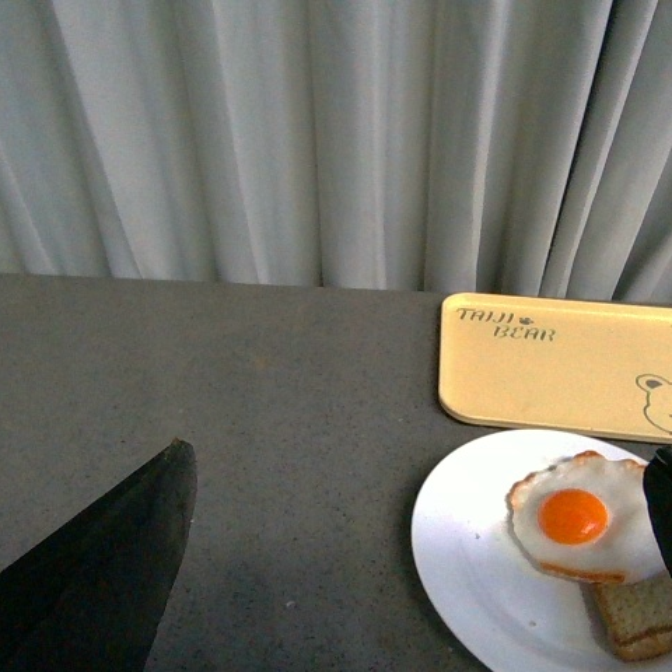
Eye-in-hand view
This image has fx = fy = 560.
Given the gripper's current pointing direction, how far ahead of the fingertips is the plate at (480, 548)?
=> 17.7 centimeters
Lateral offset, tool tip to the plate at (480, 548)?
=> 6.8 centimeters right
